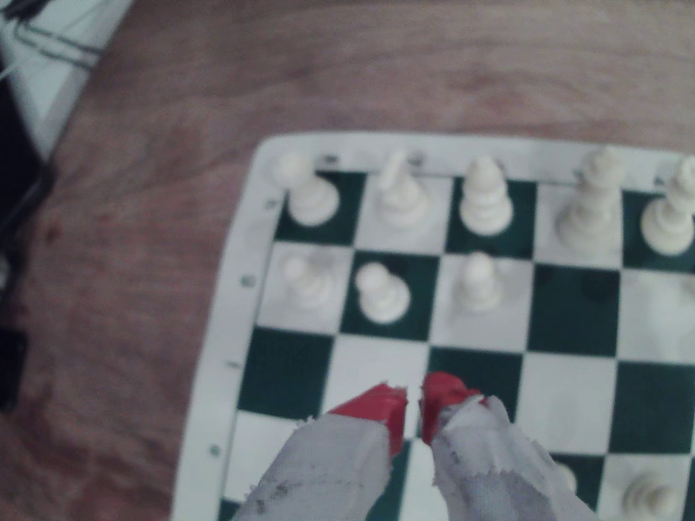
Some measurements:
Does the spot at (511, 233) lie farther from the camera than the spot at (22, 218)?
No.
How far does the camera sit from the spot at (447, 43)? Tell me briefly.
Somewhere near 11.5 inches.
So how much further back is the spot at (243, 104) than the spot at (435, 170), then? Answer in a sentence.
I'd say 1.8 inches.
